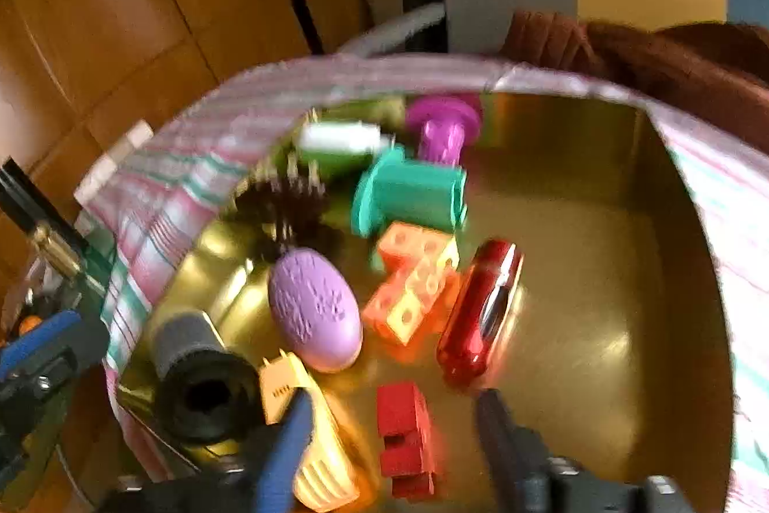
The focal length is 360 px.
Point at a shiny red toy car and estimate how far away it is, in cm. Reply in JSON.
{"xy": [480, 310], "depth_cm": 16.0}
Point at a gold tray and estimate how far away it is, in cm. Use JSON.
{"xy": [680, 255], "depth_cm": 13.7}
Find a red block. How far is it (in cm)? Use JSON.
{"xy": [405, 438], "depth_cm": 13.9}
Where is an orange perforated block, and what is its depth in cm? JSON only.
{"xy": [414, 287], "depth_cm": 17.1}
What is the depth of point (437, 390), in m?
0.168
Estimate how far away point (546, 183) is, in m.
0.225
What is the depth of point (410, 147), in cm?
26.8
